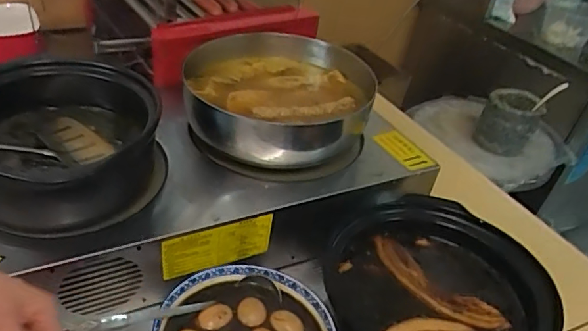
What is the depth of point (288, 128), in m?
0.751
